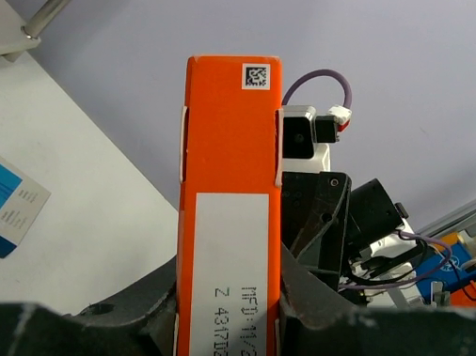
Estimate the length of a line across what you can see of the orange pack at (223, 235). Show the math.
Physical size ≈ 2.3 cm
Opposite edges: (178, 235), (279, 237)
Apparent size = √((279 − 178)² + (237 − 235)²) = 101 px
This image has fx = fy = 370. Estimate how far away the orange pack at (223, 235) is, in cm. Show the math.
Distance from the camera = focal length × physical size ÷ apparent size = 370 × 2.3 ÷ 101 = 8.4 cm
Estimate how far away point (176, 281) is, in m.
0.092
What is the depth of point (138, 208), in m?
0.750
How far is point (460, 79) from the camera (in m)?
0.762
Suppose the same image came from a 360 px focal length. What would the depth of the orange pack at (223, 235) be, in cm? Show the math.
Distance from the camera = focal length × physical size ÷ apparent size = 360 × 2.3 ÷ 101 = 8.2 cm
